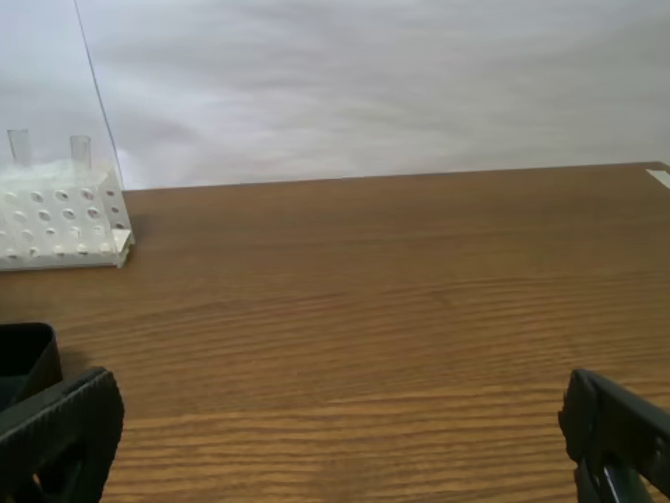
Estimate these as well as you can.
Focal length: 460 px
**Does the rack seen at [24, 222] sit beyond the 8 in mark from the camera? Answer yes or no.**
yes

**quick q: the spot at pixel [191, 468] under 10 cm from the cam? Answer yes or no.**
no

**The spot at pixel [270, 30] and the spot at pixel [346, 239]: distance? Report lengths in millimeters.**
I get 263 mm.

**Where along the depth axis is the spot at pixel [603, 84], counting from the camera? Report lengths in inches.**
23.7 in or so.

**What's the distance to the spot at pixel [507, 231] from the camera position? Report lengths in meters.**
Depth: 0.510 m.

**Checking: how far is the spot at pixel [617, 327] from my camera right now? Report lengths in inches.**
Looks like 14.6 in.

